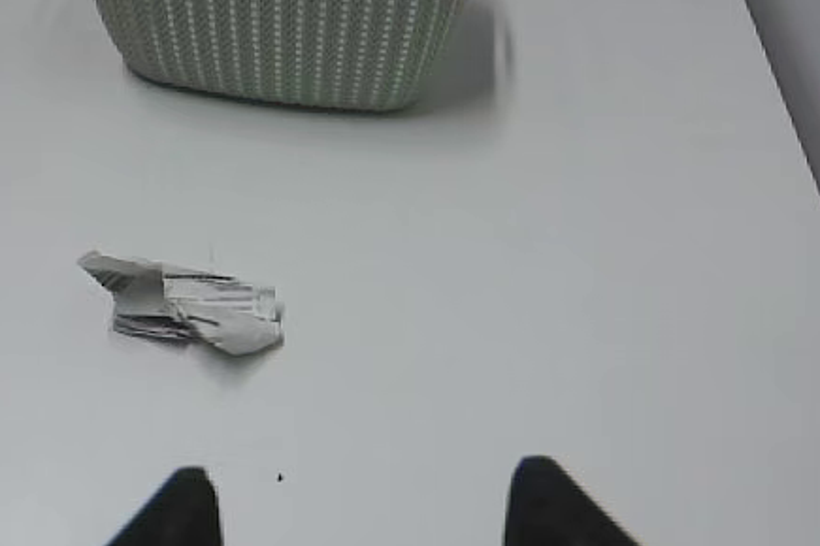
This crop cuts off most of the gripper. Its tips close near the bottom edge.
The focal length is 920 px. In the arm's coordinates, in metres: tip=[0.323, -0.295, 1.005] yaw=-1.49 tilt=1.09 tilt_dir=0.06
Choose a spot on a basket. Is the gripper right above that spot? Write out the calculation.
Basket: pixel (278, 12)
Spot straight below the gripper: below the image
Gap right in the image ≈ -0.028 m
Gap up in the image ≈ 0.345 m
Image right, in the arm's axes = (cos(yaw), sin(yaw)) = (cos(-1.49), sin(-1.49)) = (0.081, -0.997)
Image up, in the arm's axes = (-sin(yaw), cos(yaw)) = (0.997, 0.081)
Move = gap right * image right + gap up * image up = -0.028 * (0.081, -0.997) + 0.345 * (0.997, 0.081) = (0.342, 0.056) m
Target = tip + move = (0.323, -0.295) + (0.342, 0.056) = (0.665, -0.239) m
Distance to move = sqrt(0.342^2 + 0.056^2) = 0.347 m
Lined up (within 0.02 m)? 0.347 >= 0.02, so no
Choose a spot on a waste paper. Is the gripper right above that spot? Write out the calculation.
Waste paper: pixel (185, 305)
Spot straight below the gripper: below the image
Gap right in the image ≈ -0.064 m
Gap up in the image ≈ 0.209 m
Image right, in the arm's axes = (cos(yaw), sin(yaw)) = (cos(-1.49), sin(-1.49)) = (0.081, -0.997)
Image up, in the arm's axes = (-sin(yaw), cos(yaw)) = (0.997, 0.081)
Move = gap right * image right + gap up * image up = -0.064 * (0.081, -0.997) + 0.209 * (0.997, 0.081) = (0.203, 0.081) m
Target = tip + move = (0.323, -0.295) + (0.203, 0.081) = (0.526, -0.214) m
Distance to move = sqrt(0.203^2 + 0.081^2) = 0.219 m
Lined up (within 0.02 m)? 0.219 >= 0.02, so no
